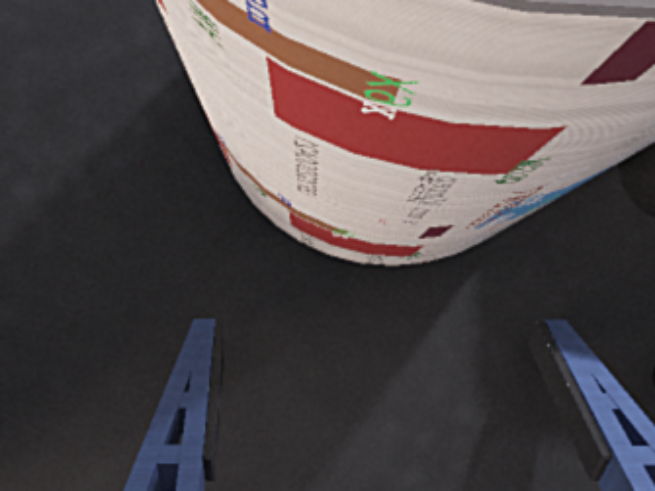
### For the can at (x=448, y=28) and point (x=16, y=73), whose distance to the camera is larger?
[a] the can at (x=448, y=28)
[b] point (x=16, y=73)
[b] point (x=16, y=73)

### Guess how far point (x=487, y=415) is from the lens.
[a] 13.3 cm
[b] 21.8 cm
[a] 13.3 cm

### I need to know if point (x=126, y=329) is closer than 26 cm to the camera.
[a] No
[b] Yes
[b] Yes

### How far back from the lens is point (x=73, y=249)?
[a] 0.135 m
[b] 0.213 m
[a] 0.135 m

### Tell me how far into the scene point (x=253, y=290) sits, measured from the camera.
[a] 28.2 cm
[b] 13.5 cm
[b] 13.5 cm

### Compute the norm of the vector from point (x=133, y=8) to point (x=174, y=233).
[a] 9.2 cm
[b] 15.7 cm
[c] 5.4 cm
[c] 5.4 cm

